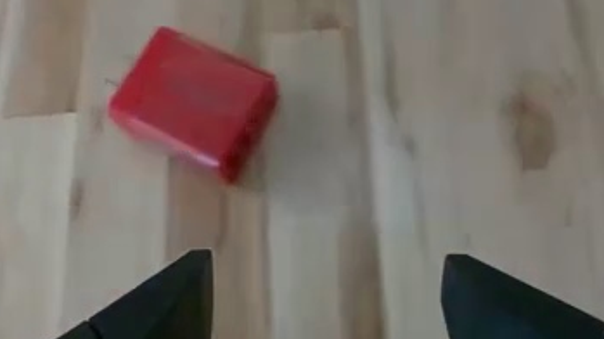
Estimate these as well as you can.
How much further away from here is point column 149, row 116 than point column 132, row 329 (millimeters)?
~150 millimeters

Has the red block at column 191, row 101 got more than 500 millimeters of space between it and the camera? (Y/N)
N

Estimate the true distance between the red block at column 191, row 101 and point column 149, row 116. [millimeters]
~18 millimeters

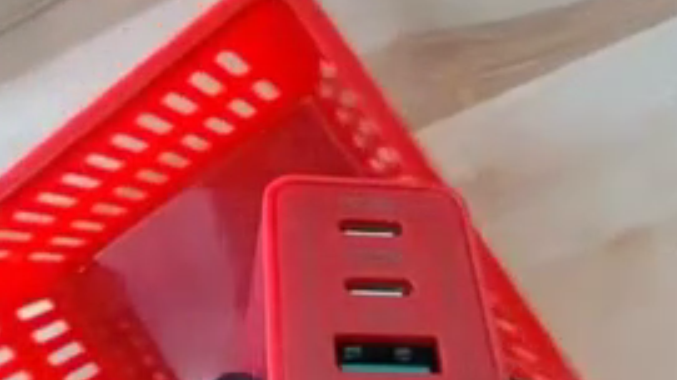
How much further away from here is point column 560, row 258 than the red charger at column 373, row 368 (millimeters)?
~118 millimeters

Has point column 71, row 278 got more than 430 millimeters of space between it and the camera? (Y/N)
N

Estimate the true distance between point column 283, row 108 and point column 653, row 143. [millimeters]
~91 millimeters

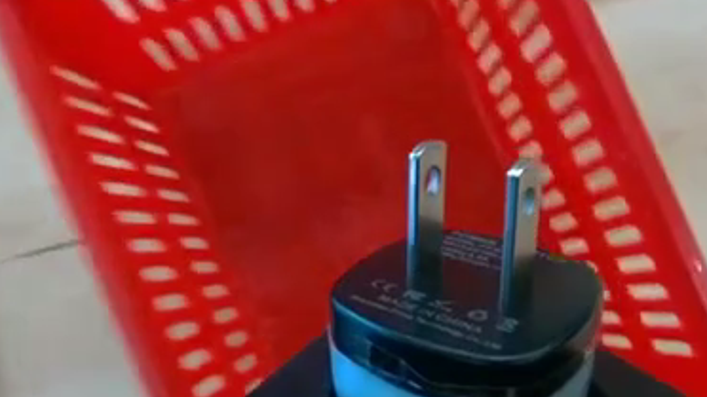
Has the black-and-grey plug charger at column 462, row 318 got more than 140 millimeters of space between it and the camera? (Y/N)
N

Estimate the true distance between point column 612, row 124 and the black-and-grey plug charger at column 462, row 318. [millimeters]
~82 millimeters

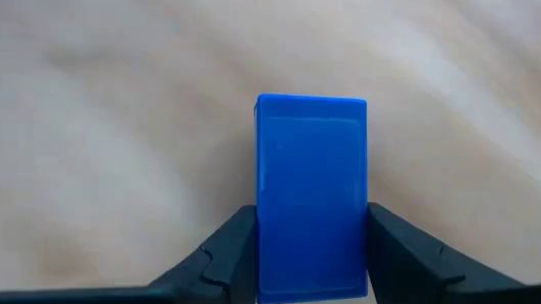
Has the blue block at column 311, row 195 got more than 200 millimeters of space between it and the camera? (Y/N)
N

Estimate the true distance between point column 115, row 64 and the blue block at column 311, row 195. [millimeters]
~90 millimeters

